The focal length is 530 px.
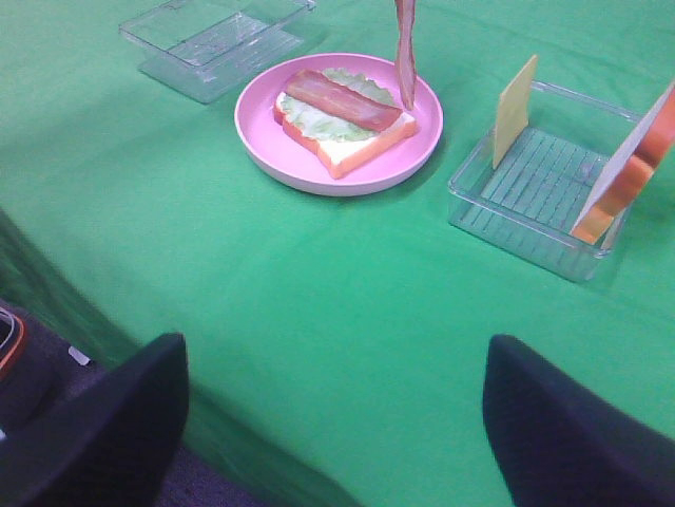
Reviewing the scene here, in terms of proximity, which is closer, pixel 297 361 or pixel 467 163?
pixel 297 361

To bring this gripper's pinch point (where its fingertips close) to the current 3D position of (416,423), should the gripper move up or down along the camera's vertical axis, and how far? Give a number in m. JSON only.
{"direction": "down", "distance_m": 0.092}

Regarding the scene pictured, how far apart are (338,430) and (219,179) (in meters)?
0.259

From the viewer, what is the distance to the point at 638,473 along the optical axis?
69mm

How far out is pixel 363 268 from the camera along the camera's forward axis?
1.409ft

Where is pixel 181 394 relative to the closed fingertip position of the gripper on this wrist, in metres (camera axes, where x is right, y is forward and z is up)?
(-0.034, -0.006, -0.003)

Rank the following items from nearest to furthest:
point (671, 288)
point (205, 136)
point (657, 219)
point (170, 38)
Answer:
point (671, 288)
point (657, 219)
point (205, 136)
point (170, 38)

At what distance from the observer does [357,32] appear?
2.206ft

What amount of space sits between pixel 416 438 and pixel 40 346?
3.709ft

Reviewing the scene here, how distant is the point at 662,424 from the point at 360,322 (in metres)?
0.211

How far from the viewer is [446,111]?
1.871 feet

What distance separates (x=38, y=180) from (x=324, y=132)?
266mm

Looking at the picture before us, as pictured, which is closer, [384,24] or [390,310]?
[390,310]

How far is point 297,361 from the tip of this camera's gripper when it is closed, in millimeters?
263

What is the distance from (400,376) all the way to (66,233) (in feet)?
0.986

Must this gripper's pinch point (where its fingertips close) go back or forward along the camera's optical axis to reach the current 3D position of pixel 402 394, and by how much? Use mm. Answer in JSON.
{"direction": "forward", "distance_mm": 240}

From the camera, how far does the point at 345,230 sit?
456 millimetres

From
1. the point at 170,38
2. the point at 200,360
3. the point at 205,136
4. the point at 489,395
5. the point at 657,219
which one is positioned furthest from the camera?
the point at 170,38

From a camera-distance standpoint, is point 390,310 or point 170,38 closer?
point 390,310

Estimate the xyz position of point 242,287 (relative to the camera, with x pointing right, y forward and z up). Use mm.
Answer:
(-75, 415, -42)

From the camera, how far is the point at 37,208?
466 millimetres

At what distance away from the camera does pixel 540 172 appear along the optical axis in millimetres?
508

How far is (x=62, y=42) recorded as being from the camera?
2.101 ft

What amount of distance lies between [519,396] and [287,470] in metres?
0.285

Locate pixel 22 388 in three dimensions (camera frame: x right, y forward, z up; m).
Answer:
(-0.645, 1.091, -0.314)

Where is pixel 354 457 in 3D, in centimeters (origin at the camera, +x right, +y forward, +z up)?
(1.1, 33.3, -14.0)

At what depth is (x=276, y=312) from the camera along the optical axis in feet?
1.315
